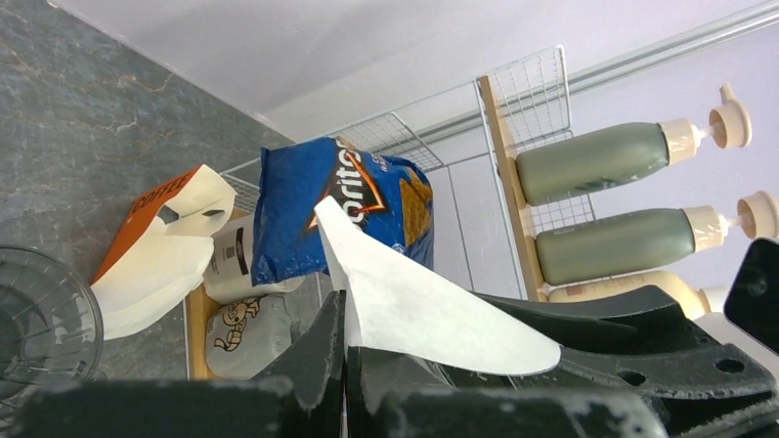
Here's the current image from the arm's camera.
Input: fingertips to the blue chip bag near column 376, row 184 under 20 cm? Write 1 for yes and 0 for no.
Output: 0
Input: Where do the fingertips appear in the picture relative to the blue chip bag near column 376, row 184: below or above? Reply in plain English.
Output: In the picture, the fingertips are below the blue chip bag near column 376, row 184.
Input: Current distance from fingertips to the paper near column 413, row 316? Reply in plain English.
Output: About 2.3 cm.
